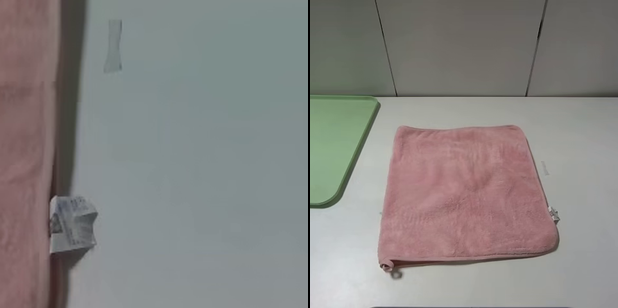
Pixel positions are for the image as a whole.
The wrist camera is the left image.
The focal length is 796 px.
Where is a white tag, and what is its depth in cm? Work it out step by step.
Location: (74, 224)
Edges: (74, 197), (74, 250)
Apparent span = 250 − 197 = 53 px
Physical span ≈ 2.8 cm
Depth = focal length × physical span ÷ apparent span = 796 × 2.8 ÷ 53 = 42.1 cm
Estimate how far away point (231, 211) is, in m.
0.404
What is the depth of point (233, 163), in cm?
42.1
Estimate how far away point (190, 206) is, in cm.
40.7
